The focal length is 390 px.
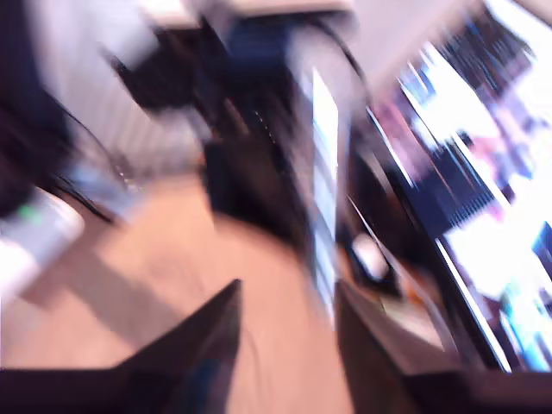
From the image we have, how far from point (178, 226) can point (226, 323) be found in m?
0.533

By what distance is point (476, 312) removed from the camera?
0.619 meters

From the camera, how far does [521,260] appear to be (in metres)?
0.582

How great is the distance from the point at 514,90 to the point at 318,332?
52.6cm

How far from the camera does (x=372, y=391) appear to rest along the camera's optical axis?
9.3cm

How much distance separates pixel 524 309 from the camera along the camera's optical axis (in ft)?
1.835

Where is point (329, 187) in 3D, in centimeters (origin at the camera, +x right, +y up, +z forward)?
(2.3, 0.9, 18.6)

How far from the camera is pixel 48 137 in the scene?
0.425 metres

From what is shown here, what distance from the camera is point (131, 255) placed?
540 millimetres

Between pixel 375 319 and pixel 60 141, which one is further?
pixel 60 141

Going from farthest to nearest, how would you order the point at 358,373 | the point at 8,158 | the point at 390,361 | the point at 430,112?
the point at 430,112 → the point at 8,158 → the point at 358,373 → the point at 390,361

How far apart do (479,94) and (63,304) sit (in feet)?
2.462

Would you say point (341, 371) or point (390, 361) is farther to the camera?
point (341, 371)

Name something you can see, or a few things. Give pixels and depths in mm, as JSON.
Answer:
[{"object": "wooden table", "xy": [172, 285], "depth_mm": 541}]

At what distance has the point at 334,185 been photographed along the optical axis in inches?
7.33

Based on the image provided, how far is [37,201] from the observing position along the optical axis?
504mm

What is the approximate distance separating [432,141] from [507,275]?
1.023 feet

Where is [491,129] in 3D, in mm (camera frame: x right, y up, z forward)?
(367, 135, 690)
